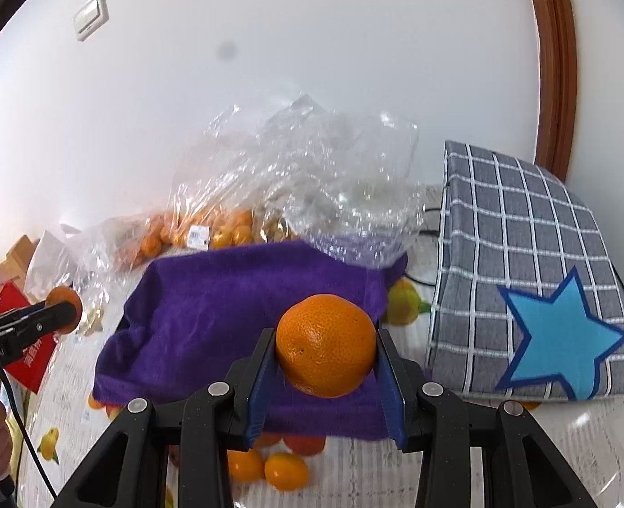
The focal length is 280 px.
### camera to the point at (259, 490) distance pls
Roughly 16.5 cm.

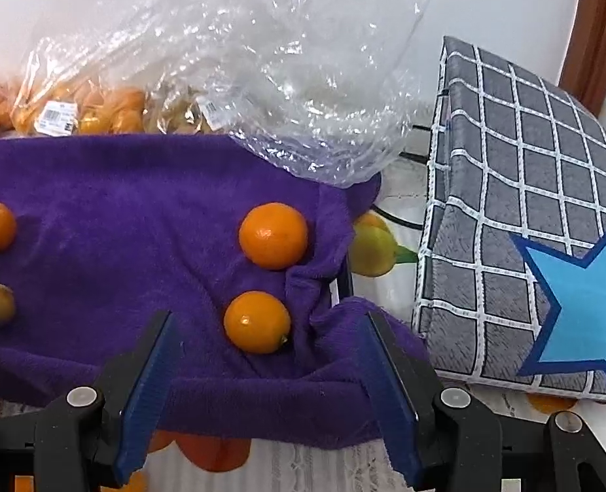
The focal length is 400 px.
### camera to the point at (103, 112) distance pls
Roughly 33.6 cm.

